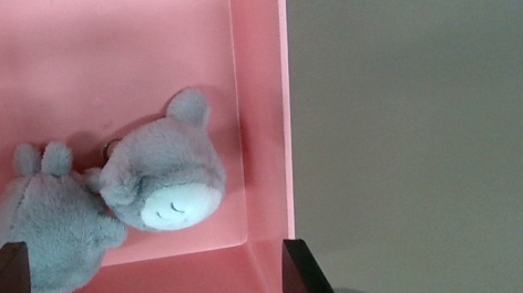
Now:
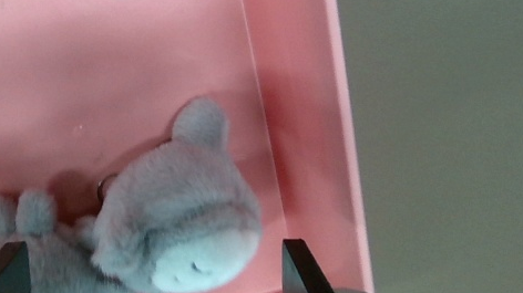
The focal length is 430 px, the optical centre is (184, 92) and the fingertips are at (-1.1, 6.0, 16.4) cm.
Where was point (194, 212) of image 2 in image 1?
[177, 167]
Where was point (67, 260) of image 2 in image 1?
[78, 196]
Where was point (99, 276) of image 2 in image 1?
[99, 211]
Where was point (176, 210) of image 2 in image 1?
[164, 164]
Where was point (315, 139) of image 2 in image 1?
[269, 131]
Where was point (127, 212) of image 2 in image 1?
[130, 162]
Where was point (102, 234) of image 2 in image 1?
[109, 176]
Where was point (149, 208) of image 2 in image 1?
[145, 161]
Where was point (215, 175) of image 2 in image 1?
[195, 144]
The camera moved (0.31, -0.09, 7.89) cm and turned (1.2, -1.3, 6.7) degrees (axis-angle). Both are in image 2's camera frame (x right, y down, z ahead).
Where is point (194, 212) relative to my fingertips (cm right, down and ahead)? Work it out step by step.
Match in image 1: (177, 167)
Lens distortion: small
With the camera's turn undone = (177, 167) rotated by (-1.2, 1.3, -6.7) degrees = (196, 176)
Disparity in y = 176 - 212 = -36 px
Pixels from centre = 176 - 92 = 84 px
Depth = (focal length · move down - pixels from centre · move ahead) / disparity = (430 · (-0.09) - 84 · 7.89) / (-36) = (-38.7 - 662.76) / (-36) = -701.46 / (-36) = 19.5 cm
Right of the camera = (x - centre x) · depth / focal length = (194 - 184) · 19.5 / 430 = 0.5 cm
Down from the camera = (y - centre y) · depth / focal length = (212 - 92) · 19.5 / 430 = 5.4 cm
Offset = (right, down, depth) - fingertips = (0.5, 5.4, 19.5) - (-1.1, 6.0, 16.4) = (1.6, -0.6, 3.1) cm
Would the fingertips close on that exact spot? no
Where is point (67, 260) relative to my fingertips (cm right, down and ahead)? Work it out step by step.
Match in image 1: (78, 196)
Lens distortion: small
With the camera's turn undone = (78, 196) rotated by (-1.2, 1.3, -6.7) degrees = (101, 216)
Disparity in y = 216 - 260 = -44 px
Pixels from centre = 216 - 92 = 124 px
Depth = (focal length · move down - pixels from centre · move ahead) / disparity = (430 · (-0.09) - 124 · 7.89) / (-44) = (-38.7 - 978.36) / (-44) = -1017.06 / (-44) = 23.1 cm
Right of the camera ≈ -6.4 cm
Down from the camera ≈ 9.2 cm
Offset = (right, down, depth) - fingertips = (-6.4, 9.2, 23.1) - (-1.1, 6.0, 16.4) = (-5.3, 3.2, 6.7) cm
Would the fingertips close on that exact spot? no
